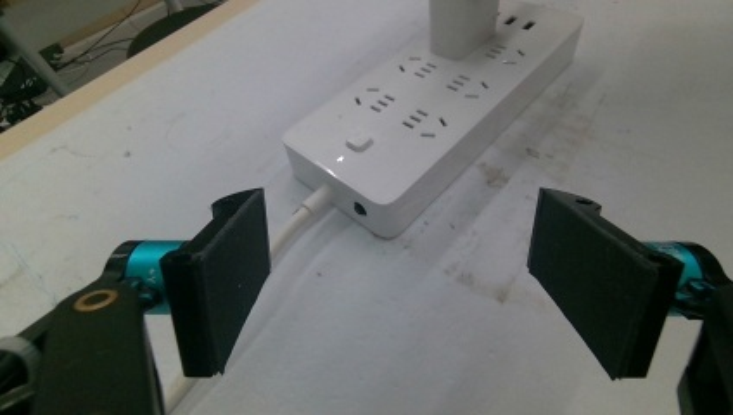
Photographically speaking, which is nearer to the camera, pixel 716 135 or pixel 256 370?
pixel 256 370

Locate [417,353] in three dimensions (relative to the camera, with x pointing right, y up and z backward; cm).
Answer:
(2.2, -6.2, -15.8)

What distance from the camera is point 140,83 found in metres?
0.34

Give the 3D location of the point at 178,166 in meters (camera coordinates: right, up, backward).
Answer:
(-0.129, 0.028, -0.259)

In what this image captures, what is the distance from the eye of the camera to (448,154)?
0.20m

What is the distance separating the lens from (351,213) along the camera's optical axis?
0.665 feet

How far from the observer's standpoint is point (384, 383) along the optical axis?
152 millimetres

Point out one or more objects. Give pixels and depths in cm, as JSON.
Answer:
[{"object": "charger", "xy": [464, 26], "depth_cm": 23.4}]

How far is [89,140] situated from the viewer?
29.4 cm

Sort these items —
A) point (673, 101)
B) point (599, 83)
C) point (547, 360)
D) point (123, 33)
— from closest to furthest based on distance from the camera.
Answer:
point (547, 360) → point (673, 101) → point (599, 83) → point (123, 33)

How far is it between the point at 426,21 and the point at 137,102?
27.1cm

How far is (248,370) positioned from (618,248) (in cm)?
14.8

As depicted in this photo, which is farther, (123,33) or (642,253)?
(123,33)

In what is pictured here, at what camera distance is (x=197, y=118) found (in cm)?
29.4

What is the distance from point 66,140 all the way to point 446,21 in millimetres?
305

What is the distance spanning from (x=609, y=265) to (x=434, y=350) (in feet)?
0.32

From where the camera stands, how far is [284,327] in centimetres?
17.3

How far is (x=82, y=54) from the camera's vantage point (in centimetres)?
228.3
